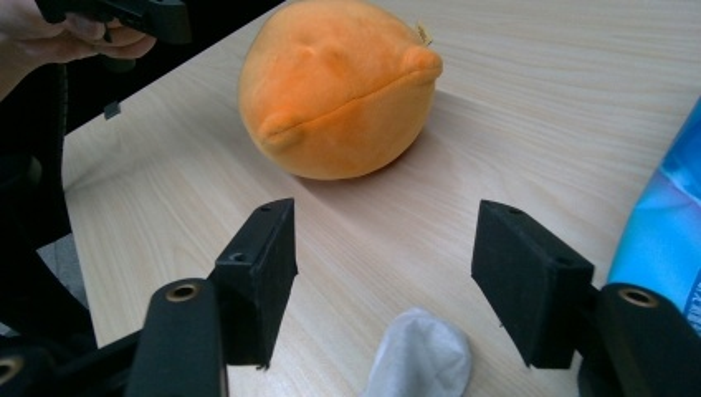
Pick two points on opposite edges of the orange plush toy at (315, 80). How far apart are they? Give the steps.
True size ~ 11.6 cm
Edges: (250, 48), (419, 132)
Size in pixels = sqrt((419 - 250)**2 + (132 - 48)**2) = 189 px
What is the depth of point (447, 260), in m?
0.193
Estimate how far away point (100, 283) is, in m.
0.265
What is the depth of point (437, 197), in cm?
22.4
